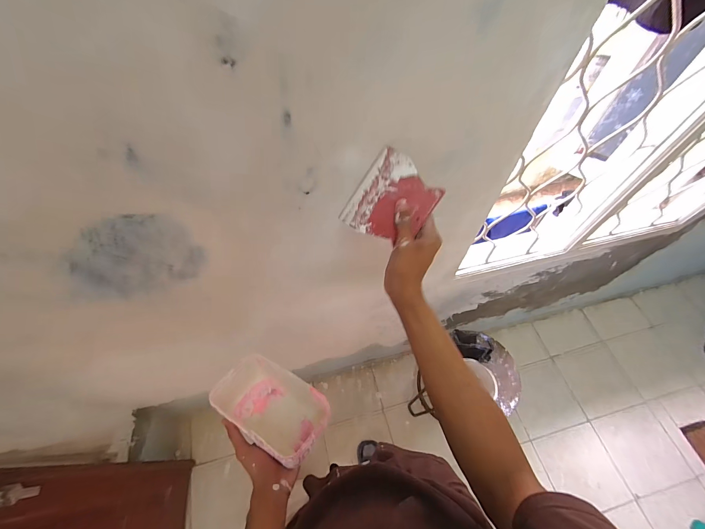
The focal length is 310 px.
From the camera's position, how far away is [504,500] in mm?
349

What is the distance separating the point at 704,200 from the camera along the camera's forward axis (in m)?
0.960

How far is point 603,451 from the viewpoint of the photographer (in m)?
1.335

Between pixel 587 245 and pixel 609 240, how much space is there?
91 mm

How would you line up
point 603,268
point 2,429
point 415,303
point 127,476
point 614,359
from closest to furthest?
point 415,303
point 2,429
point 127,476
point 603,268
point 614,359

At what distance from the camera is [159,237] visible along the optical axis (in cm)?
49.4

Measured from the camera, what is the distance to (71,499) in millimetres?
764

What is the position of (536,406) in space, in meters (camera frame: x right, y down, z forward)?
(0.841, 0.651, 1.405)

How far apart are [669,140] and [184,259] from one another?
3.381 feet

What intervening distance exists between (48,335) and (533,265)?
1368 mm

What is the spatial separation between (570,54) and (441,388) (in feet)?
1.547

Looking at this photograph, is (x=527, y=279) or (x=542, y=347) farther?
(x=542, y=347)

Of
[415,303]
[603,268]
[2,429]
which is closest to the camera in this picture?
[415,303]

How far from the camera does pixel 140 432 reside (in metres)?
1.182

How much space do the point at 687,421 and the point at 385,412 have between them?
1368 millimetres

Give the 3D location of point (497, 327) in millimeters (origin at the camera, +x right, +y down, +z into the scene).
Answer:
(728, 318, 1543)

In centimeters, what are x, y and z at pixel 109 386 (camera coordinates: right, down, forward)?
(-72.7, 36.6, 91.7)

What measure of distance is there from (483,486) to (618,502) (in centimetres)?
145.4

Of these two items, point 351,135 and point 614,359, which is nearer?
point 351,135

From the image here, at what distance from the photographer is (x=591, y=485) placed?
1269mm

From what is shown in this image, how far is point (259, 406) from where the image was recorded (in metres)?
0.560

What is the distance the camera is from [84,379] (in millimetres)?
854
